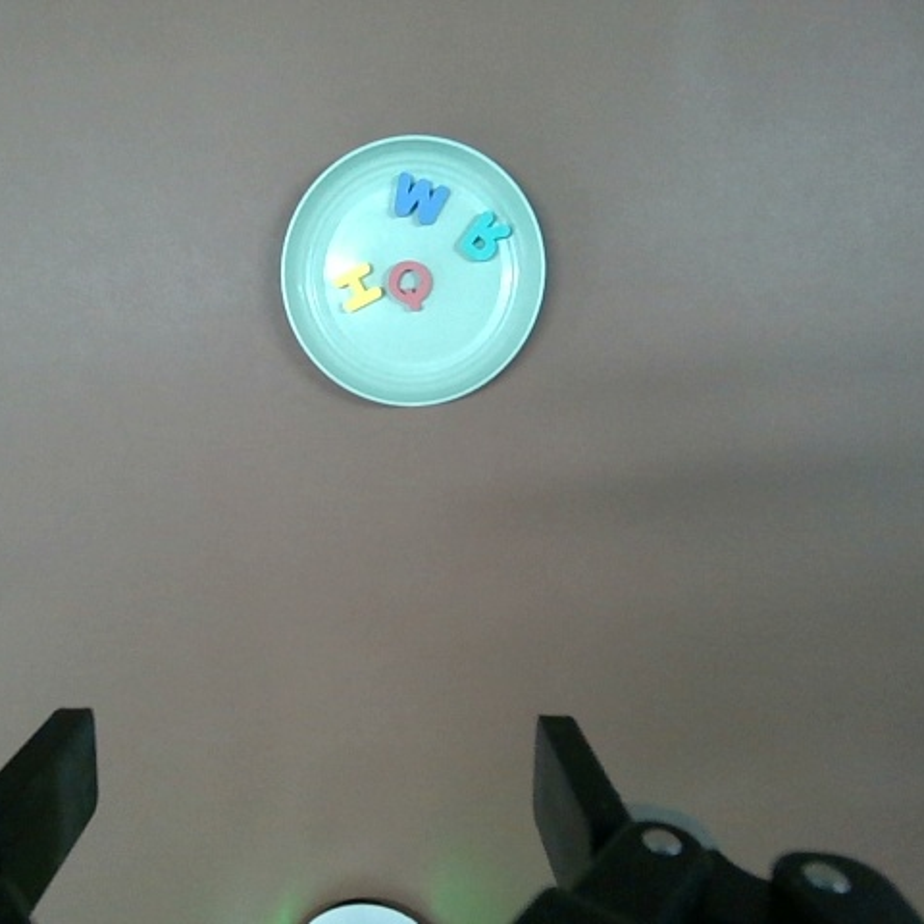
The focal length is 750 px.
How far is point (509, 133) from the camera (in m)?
0.563
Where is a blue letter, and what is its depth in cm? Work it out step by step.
Pixel: (424, 197)
Endpoints: (397, 193), (441, 208)
Size in the image = √((441 − 397)² + (208 − 193)²) = 46 px
Real size ≈ 3.5 cm
Depth = focal length × real size / size in the image = 750 × 3.5 / 46 = 57.1 cm
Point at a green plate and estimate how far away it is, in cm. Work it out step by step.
Pixel: (399, 347)
Endpoints: (412, 137), (412, 405)
Size in the image = 405 − 137 = 268 px
Real size ≈ 19.9 cm
Depth = focal length × real size / size in the image = 750 × 19.9 / 268 = 55.7 cm
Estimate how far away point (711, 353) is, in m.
0.591
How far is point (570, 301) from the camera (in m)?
0.588
